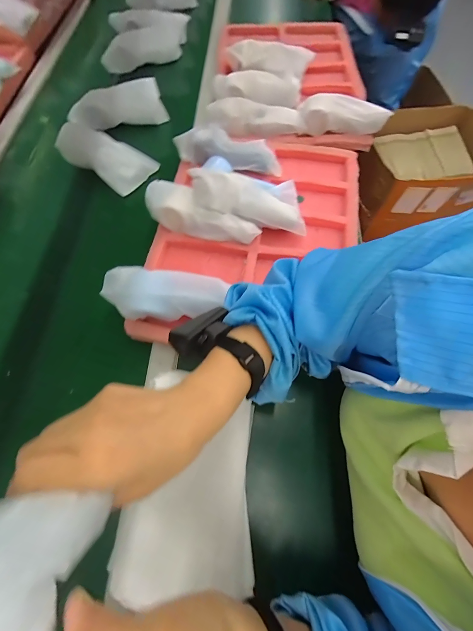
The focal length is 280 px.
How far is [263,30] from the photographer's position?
0.72m

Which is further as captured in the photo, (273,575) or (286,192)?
(286,192)

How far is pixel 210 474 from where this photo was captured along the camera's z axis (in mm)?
354

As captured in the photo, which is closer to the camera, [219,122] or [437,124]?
[219,122]

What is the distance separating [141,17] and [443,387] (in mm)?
1005

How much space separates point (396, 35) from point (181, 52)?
566 mm

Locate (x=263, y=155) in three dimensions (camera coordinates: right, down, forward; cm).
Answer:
(4.9, -28.8, 49.7)

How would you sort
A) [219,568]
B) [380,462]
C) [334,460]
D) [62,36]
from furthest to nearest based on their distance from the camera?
1. [62,36]
2. [334,460]
3. [219,568]
4. [380,462]

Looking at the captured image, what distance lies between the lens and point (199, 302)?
1.241 feet

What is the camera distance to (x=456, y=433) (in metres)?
0.17

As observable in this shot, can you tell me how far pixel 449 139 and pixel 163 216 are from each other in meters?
1.09

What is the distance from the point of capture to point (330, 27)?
27.78 inches

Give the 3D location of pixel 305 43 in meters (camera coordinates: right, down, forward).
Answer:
(0.175, -0.694, 0.701)

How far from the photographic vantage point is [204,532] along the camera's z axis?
31.3 centimetres

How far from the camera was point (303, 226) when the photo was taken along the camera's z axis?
0.46 m

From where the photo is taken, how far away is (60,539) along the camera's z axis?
14.3 centimetres

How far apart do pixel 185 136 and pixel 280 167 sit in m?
0.18

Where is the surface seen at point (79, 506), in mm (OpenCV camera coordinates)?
(-89, 108, 159)

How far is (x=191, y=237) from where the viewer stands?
46.1 cm

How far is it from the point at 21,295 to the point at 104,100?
1.401ft

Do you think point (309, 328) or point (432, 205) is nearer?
point (309, 328)

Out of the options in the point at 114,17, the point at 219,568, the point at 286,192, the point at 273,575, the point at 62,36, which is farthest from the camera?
the point at 62,36

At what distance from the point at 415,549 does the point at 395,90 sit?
131.2 cm
